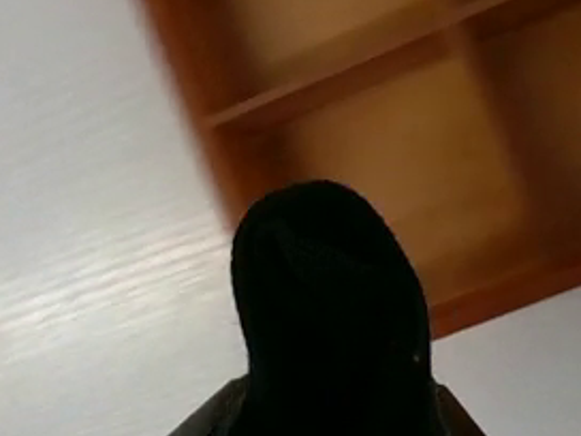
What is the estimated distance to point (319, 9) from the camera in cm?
31.1

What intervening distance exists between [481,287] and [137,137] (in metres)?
0.14

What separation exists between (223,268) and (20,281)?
0.08 metres

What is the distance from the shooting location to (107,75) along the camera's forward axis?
1.077 feet

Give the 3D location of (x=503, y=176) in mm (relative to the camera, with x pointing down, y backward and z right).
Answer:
(-15, -296, 76)

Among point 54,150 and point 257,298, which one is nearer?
point 257,298

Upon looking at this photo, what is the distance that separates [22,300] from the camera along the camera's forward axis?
33.8cm

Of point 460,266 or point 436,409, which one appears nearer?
point 436,409

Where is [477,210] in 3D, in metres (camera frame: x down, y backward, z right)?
(-0.002, -0.298, 0.067)

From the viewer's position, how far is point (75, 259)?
0.33 m

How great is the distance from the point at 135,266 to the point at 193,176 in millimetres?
41

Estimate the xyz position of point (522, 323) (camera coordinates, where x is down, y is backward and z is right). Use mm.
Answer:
(38, -296, 84)

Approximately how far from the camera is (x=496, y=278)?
296 millimetres

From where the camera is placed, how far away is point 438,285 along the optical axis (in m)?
0.30

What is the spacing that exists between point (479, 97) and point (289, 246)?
7.16 inches

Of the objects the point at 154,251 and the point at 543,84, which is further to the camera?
the point at 154,251

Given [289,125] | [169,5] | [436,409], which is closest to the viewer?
[436,409]

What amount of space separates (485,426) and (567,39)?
141 mm

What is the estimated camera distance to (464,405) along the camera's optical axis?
0.30m

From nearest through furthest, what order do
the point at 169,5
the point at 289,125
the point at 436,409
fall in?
1. the point at 436,409
2. the point at 169,5
3. the point at 289,125

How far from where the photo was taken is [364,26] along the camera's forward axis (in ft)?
1.01

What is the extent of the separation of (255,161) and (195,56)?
0.135 ft

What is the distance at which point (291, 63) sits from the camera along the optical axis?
31.3 centimetres
